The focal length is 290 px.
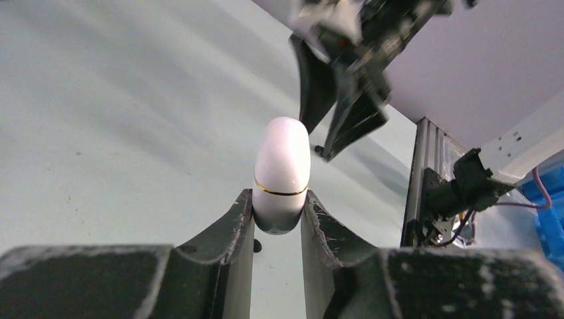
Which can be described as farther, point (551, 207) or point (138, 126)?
point (551, 207)

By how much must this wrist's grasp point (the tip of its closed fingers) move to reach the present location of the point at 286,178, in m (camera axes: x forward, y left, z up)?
(-0.041, -0.002, 0.012)

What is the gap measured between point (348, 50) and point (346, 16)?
27 mm

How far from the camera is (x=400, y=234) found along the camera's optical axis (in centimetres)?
50.5

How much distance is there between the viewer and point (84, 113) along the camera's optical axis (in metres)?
0.365

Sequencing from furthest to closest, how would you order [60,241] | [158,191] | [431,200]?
[431,200], [158,191], [60,241]

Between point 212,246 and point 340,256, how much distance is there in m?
0.034

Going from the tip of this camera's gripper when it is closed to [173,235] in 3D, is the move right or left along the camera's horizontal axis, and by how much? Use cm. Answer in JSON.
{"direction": "left", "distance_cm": 12.6}

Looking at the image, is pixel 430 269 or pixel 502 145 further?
pixel 502 145

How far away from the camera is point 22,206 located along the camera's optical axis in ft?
0.928

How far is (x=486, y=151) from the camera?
0.477 metres

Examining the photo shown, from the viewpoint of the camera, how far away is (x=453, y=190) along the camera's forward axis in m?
0.532

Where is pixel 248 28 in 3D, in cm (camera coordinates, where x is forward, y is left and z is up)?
(64.9, 8.1, 29.8)

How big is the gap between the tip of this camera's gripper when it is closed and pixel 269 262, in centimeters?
24.5

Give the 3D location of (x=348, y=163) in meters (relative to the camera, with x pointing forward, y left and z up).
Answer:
(0.547, -0.122, -0.006)

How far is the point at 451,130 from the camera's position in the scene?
0.797 m

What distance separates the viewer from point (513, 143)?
1.433 feet

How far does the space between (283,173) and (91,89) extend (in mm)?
398

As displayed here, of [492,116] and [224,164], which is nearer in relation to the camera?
[224,164]

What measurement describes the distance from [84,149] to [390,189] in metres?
0.505

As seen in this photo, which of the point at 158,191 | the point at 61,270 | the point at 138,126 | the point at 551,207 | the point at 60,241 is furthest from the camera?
the point at 551,207

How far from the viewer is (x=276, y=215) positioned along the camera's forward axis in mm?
117

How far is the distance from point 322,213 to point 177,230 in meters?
0.274

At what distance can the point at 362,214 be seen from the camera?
1.601ft

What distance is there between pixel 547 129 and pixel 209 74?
0.526m

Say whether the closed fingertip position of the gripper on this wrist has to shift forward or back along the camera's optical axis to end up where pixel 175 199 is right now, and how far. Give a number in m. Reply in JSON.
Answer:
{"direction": "forward", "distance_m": 0.206}

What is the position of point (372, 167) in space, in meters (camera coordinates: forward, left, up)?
(0.575, -0.178, -0.016)
